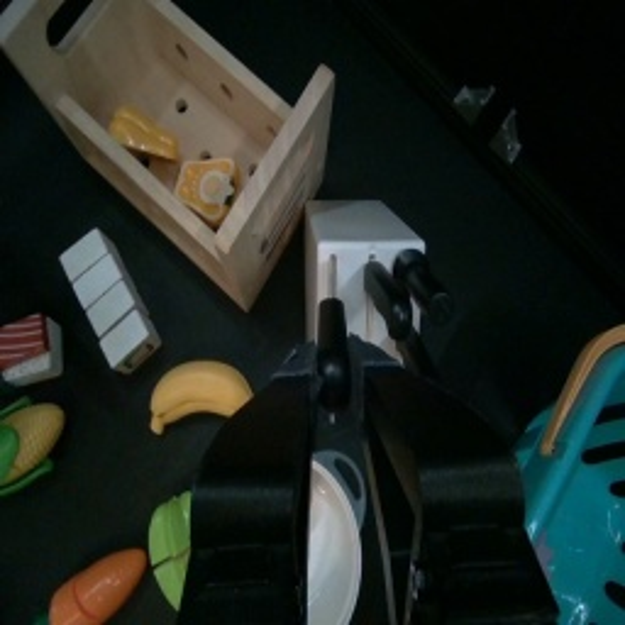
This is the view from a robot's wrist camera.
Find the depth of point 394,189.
About 16.0 inches.

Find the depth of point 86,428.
About 13.8 inches.

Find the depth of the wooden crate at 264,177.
About 10.2 inches.

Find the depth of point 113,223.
About 15.3 inches.

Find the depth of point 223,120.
About 15.6 inches.

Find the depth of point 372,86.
About 16.9 inches.

